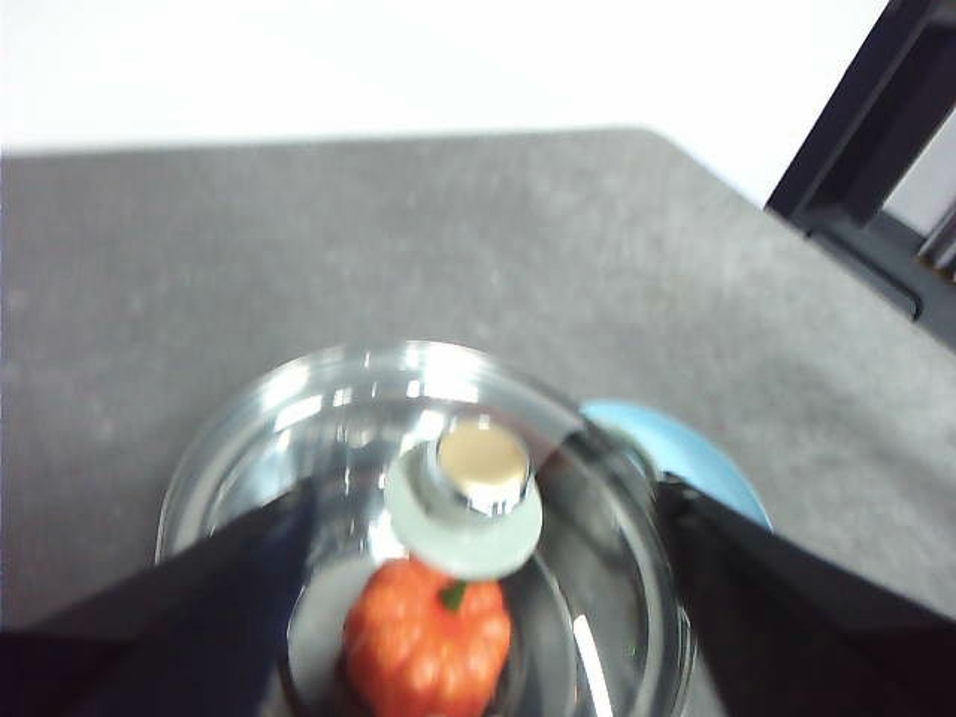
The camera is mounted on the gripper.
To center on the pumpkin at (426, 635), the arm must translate left.
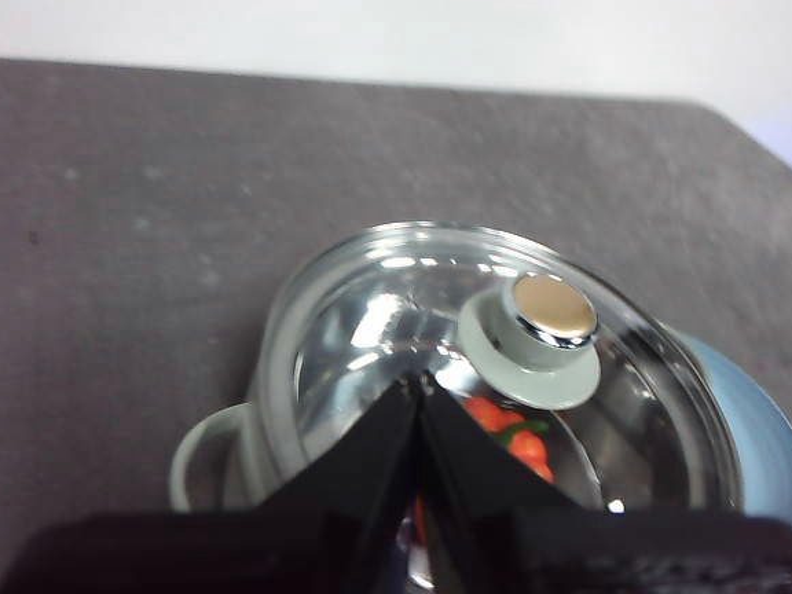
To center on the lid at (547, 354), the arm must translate right.
